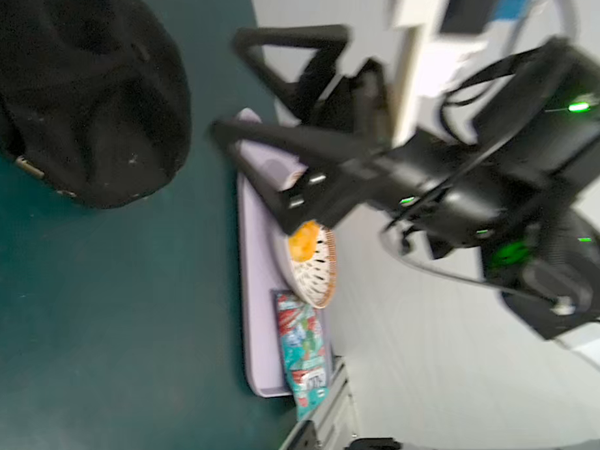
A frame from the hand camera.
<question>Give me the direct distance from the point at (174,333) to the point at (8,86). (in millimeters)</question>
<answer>about 254 mm</answer>
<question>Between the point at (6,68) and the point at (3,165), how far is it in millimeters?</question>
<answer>about 61 mm</answer>
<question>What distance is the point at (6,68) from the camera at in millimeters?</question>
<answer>about 261 mm</answer>
